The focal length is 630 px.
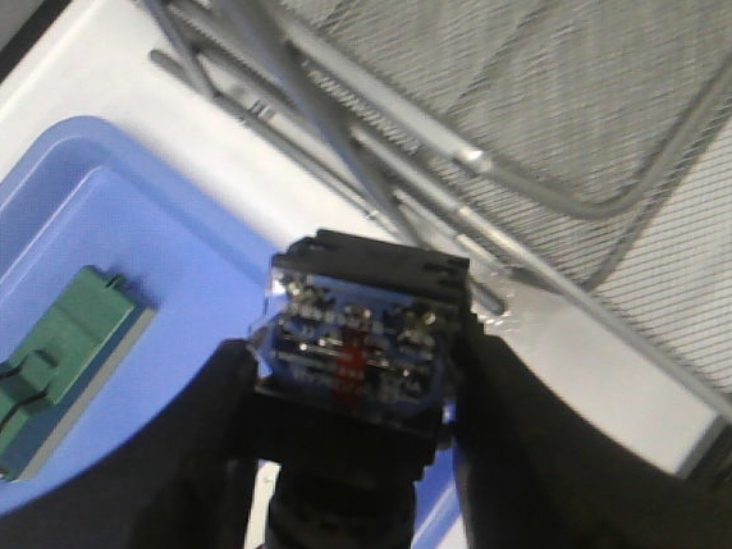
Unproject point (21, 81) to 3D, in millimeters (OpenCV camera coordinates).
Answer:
(-245, -137, 439)

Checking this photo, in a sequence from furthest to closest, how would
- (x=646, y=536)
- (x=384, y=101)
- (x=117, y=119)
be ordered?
1. (x=117, y=119)
2. (x=384, y=101)
3. (x=646, y=536)

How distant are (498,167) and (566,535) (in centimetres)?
13.6

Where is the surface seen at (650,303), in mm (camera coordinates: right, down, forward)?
(160, 16, 359)

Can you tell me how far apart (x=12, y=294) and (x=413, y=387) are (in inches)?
14.92

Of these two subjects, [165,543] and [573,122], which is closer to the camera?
[165,543]

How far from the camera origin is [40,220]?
16.01 inches

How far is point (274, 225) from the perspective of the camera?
1.299 ft

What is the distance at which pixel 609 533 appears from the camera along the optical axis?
0.063 meters

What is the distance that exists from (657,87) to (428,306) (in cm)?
15.5

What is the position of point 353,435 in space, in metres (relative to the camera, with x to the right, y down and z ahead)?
(-0.002, 0.027, 0.108)

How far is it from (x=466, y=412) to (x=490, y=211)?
0.150 metres

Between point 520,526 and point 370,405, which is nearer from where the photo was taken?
point 520,526

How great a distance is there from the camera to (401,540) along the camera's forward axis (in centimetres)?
11.2

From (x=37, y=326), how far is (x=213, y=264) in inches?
4.10

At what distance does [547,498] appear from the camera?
7.1 cm

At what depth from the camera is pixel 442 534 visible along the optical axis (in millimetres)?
328

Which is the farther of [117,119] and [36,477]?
[117,119]

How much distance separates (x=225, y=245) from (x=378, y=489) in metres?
0.283

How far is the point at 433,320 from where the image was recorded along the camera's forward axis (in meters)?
0.106

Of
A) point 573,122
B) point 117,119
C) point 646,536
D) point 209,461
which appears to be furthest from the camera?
point 117,119

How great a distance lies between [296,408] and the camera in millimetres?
111

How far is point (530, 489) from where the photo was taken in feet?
0.252
